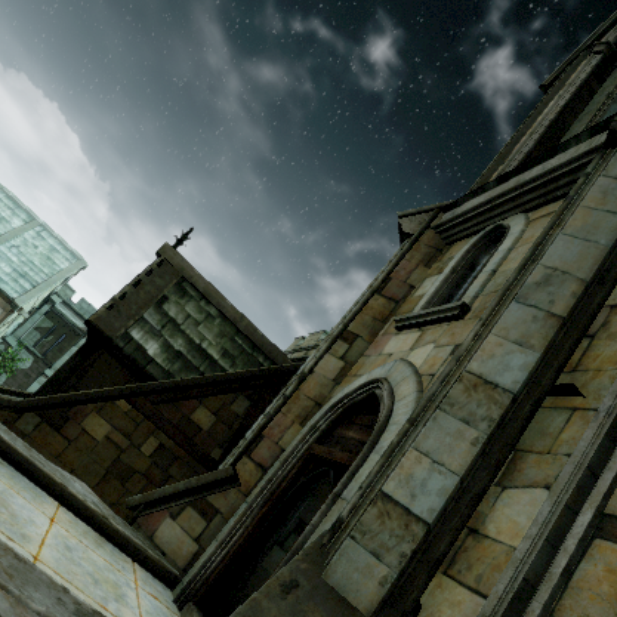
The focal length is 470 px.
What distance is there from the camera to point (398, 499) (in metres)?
3.91

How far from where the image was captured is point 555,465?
400 cm

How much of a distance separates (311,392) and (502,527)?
4.13m

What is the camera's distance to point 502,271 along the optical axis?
6498 millimetres

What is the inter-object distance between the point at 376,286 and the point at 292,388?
2.42 m

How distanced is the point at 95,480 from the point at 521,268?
9394 millimetres

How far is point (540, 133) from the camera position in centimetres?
984

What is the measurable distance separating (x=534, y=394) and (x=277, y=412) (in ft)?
13.6

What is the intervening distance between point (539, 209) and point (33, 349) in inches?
1467

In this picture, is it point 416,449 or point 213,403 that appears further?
point 213,403

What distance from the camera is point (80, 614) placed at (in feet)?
10.3

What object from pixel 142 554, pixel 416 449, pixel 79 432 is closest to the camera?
pixel 416 449

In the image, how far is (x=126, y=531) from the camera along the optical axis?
6.18 meters

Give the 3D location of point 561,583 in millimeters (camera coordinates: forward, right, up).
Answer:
(3165, 1678, -1856)

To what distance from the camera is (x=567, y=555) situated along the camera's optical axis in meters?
3.24

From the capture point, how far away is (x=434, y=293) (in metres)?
7.52

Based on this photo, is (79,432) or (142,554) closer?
(142,554)

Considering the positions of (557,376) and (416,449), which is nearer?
(416,449)

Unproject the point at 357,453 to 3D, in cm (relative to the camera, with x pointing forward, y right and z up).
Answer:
(575, 58, -181)

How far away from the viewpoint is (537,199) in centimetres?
722

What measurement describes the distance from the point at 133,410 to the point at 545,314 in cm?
883

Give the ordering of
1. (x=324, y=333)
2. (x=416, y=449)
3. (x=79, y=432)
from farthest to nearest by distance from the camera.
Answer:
(x=324, y=333), (x=79, y=432), (x=416, y=449)

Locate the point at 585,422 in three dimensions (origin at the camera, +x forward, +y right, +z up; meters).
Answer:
(4.15, 2.31, -0.99)
